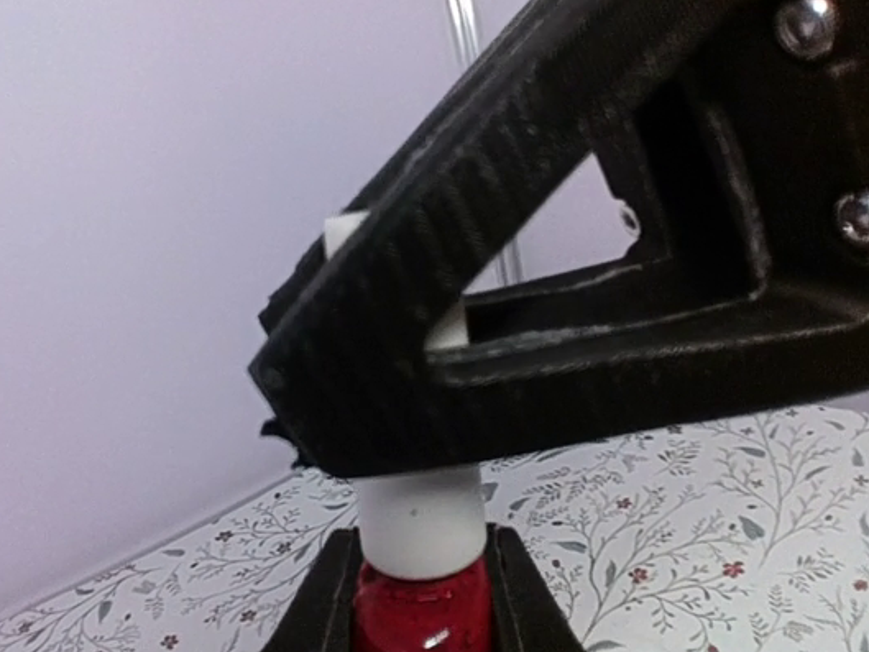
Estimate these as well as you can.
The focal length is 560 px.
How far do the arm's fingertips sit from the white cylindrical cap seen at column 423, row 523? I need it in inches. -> 1.3 in
